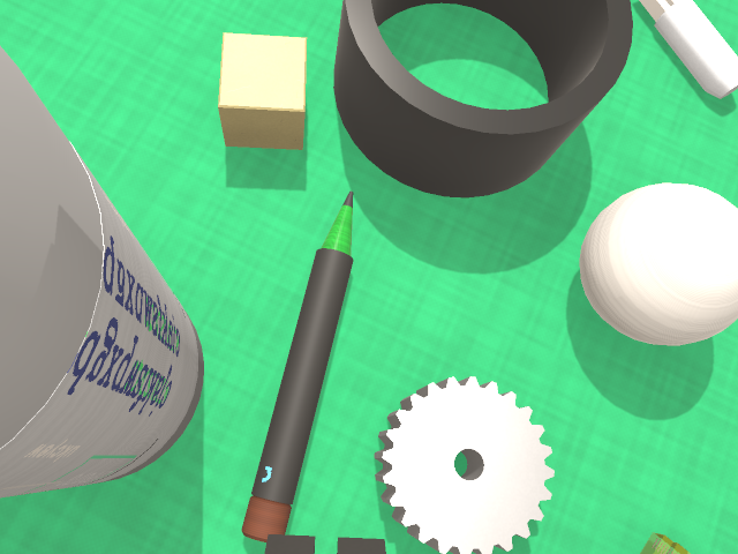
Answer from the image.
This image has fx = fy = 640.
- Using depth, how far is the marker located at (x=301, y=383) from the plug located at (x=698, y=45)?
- 20.0 cm
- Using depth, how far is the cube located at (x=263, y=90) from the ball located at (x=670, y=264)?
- 13.4 cm
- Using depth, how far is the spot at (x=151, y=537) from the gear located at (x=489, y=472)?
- 10.4 cm
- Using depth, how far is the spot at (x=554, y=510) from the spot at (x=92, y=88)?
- 21.6 cm
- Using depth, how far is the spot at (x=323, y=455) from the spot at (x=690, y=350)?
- 13.4 cm
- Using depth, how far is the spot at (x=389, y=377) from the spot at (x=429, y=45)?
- 13.1 cm
